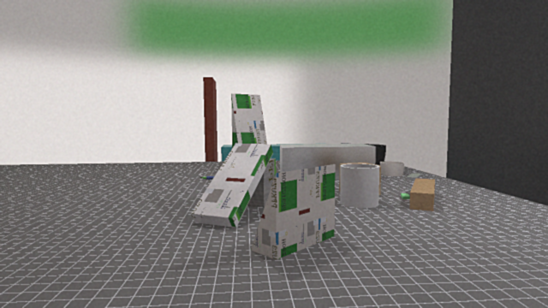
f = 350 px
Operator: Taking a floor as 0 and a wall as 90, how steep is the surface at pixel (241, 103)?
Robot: roughly 76°
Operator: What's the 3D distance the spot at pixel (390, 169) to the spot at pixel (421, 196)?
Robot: roughly 31.4 centimeters
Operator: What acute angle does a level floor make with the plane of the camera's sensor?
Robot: roughly 85°
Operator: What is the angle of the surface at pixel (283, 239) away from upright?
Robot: roughly 0°
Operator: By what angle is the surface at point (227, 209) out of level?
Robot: roughly 33°
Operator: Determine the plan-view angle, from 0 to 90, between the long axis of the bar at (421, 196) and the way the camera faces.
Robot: roughly 25°
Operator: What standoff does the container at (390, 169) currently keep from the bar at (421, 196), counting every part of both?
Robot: roughly 17.8 centimeters
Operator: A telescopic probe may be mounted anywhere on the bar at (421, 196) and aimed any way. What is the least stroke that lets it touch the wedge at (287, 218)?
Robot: roughly 17.6 centimeters
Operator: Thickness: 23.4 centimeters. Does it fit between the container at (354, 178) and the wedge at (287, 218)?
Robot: no
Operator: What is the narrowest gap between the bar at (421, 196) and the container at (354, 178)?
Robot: roughly 4.4 centimeters
